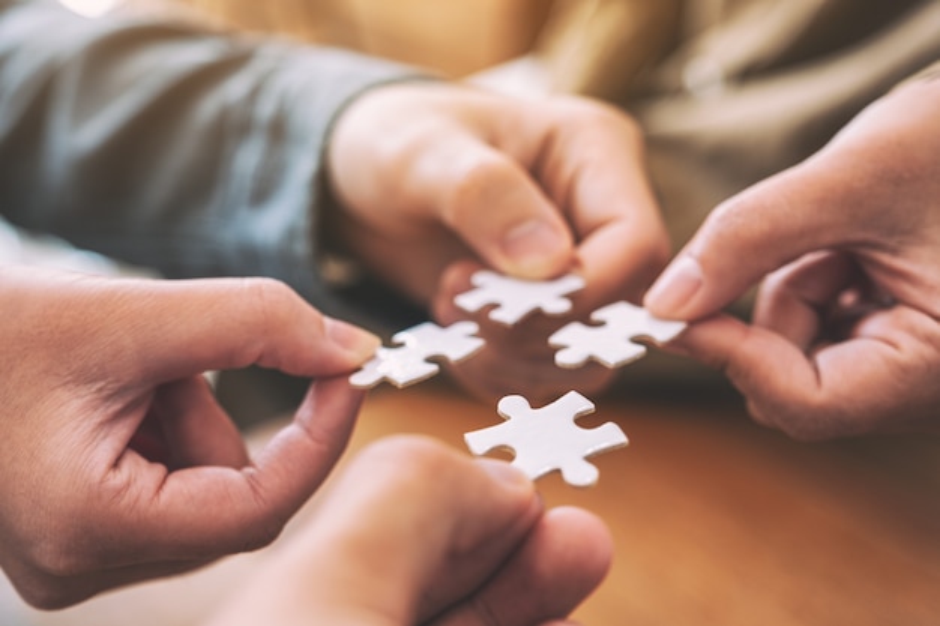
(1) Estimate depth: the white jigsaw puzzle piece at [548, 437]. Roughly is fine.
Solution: Depth: 293 mm.
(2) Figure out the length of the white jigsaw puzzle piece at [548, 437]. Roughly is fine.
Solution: About 35 mm.
